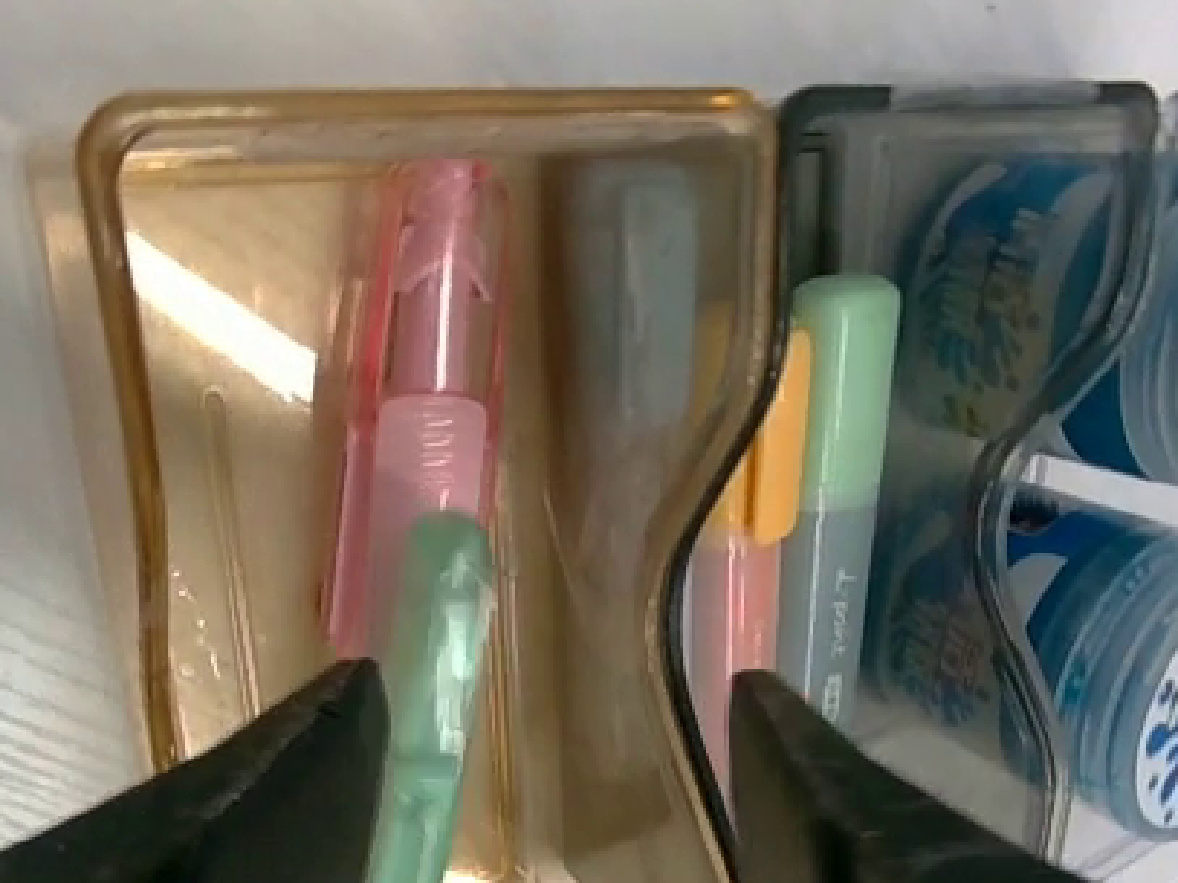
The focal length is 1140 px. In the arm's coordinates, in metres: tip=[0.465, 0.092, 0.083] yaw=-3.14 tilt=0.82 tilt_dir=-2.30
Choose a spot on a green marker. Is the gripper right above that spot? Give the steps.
Green marker: at (444, 612)
Spot straight below the gripper: (433, 619)
Gap right in the picture ≈ 0.001 m
Gap up in the picture ≈ 0.000 m
Picture right, in the arm's axes = (cos(yaw), sin(yaw)) = (cos(-3.14), sin(-3.14)) = (-1.000, -0.002)
Picture up, in the arm's axes = (-sin(yaw), cos(yaw)) = (0.002, -1.000)
Move = gap right · picture right + gap up · picture up = 0.001 · (-1.000, -0.002) + 0.000 · (0.002, -1.000) = (-0.001, 0.000) m
Goal = tip + move = (0.465, 0.092) + (-0.001, 0.000) = (0.464, 0.092) m
Length of the move = √((-0.001)² + 0.000²) = 0.001 m
Lined up (within 0.02 m)? 0.001 < 0.02, so yes
